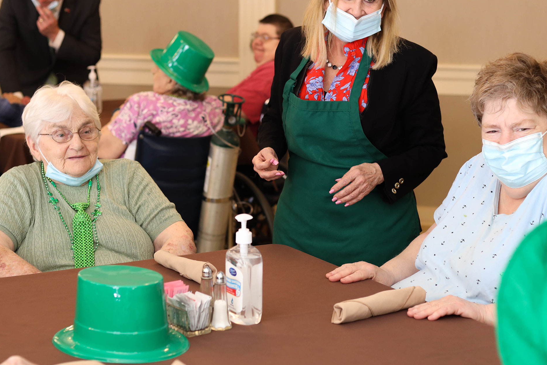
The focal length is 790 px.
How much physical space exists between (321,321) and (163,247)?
2.44 feet

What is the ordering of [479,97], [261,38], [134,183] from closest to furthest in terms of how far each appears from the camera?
[479,97]
[134,183]
[261,38]

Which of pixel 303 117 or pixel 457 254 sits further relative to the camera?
pixel 303 117

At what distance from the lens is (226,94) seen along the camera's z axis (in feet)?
11.7

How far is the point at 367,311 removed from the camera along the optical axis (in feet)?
5.09

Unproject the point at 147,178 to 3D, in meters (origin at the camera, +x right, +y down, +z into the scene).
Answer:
(-0.37, -0.01, 2.29)

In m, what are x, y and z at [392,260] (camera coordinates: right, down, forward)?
(0.30, 0.20, 2.02)

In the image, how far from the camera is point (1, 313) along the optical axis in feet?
5.14

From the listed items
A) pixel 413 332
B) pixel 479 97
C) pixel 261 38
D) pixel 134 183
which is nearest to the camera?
pixel 413 332

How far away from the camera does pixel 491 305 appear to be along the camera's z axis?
160 cm

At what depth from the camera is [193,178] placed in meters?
3.31

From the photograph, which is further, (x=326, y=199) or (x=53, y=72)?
(x=53, y=72)

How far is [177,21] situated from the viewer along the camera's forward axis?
541 centimetres

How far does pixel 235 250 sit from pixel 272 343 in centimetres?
23

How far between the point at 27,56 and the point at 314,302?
336cm

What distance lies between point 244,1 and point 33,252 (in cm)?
345

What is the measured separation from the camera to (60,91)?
7.21 feet

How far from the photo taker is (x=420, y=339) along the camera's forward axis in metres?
1.46

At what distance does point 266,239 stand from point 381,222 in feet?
5.10

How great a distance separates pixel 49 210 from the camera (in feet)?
6.96

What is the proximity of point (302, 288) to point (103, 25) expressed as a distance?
4.16 meters

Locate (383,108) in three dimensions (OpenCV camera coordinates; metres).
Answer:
(0.32, -0.22, 2.32)

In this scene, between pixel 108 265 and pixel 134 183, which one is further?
pixel 134 183
